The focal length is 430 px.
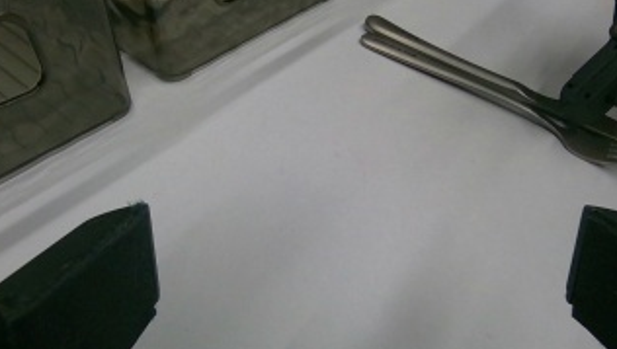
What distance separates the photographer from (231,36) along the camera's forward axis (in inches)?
9.59

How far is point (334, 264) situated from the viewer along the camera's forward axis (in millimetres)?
167

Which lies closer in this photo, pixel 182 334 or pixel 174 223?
pixel 182 334

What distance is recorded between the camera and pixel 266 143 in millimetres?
207

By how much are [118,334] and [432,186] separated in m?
0.157

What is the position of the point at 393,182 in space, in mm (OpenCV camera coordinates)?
(40, 4, 199)

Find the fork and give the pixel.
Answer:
[594,137]

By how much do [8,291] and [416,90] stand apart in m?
0.224

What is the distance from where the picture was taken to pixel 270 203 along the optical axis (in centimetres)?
18.3

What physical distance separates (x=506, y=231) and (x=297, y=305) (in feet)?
0.331

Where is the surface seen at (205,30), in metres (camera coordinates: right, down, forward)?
(-0.053, -0.075, 0.226)

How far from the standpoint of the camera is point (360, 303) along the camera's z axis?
15.7 cm

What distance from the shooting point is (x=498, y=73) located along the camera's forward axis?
0.880 feet

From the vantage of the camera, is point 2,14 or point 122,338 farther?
point 2,14

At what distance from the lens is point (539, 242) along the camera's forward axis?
184mm

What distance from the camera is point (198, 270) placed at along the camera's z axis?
0.160m

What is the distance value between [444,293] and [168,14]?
17.4 cm

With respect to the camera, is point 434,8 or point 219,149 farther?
point 434,8
